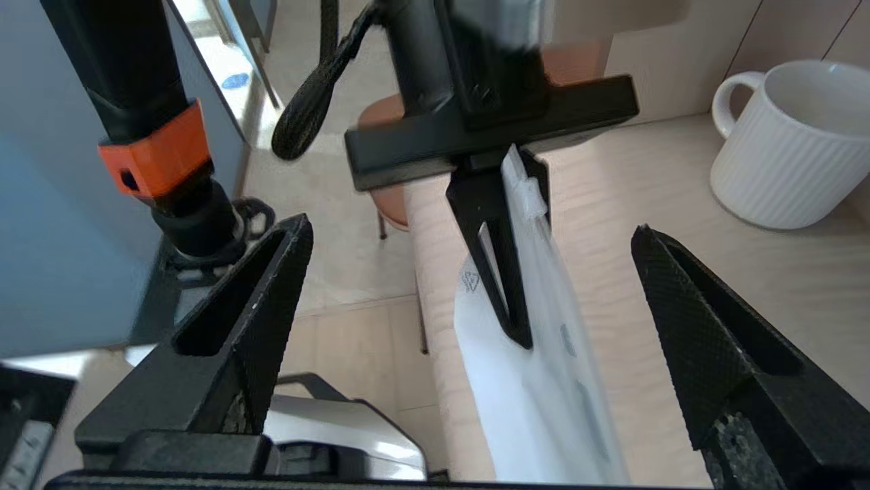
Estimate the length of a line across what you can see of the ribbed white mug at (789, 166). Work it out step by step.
Physical size ≈ 12.7 cm
Endpoints: (789, 62), (789, 229)
Size in pixels = 229 - 62 = 167 px
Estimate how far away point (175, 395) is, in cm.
6.6
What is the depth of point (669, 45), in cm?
37.8
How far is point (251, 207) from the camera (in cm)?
62.0
